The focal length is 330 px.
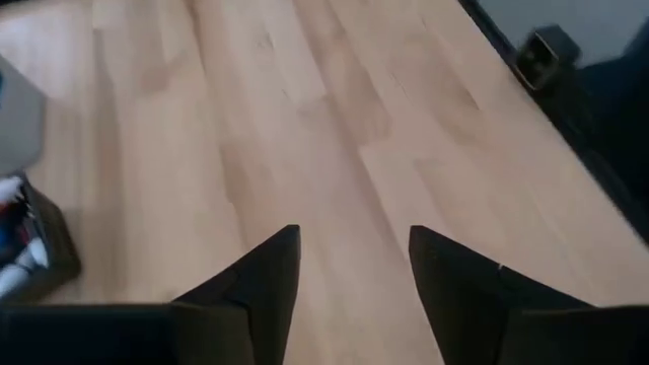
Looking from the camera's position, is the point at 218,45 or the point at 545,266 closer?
the point at 545,266

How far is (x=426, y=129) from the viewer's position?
0.35 meters

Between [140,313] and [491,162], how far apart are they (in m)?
0.34

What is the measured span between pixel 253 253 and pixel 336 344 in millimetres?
222

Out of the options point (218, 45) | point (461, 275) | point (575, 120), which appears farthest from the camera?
point (218, 45)

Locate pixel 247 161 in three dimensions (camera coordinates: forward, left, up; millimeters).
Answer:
(350, 84, 25)

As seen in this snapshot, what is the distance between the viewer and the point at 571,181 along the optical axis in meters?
0.31

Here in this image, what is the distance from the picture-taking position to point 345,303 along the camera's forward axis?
11.16 inches

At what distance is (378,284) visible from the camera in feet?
0.94

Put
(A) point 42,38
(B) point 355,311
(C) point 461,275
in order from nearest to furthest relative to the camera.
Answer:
1. (C) point 461,275
2. (B) point 355,311
3. (A) point 42,38

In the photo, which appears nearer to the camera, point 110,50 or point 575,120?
point 575,120

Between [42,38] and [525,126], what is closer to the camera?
[525,126]

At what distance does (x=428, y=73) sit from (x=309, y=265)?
0.25m

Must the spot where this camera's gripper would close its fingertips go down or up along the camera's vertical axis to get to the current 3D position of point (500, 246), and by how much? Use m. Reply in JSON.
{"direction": "down", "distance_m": 0.036}

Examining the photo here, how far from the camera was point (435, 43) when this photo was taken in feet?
1.29

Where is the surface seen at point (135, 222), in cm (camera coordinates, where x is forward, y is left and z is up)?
(33.2, 19.6, -3.8)

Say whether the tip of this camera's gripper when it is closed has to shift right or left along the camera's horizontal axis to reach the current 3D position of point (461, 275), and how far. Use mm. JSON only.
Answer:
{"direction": "right", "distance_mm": 20}

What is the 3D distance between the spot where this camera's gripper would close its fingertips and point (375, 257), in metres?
0.20

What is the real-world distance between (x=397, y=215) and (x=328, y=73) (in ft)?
0.62

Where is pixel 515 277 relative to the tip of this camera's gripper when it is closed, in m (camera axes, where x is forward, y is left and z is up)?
(-0.041, -0.030, 0.000)

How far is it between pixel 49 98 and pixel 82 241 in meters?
0.21

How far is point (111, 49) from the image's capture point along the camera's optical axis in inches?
17.32

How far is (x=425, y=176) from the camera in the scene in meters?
0.33

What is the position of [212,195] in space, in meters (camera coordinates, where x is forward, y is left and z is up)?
(0.337, 0.118, -0.010)

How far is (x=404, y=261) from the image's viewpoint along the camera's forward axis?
29.4cm

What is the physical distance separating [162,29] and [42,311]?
19.97 inches

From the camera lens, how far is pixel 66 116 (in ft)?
1.31
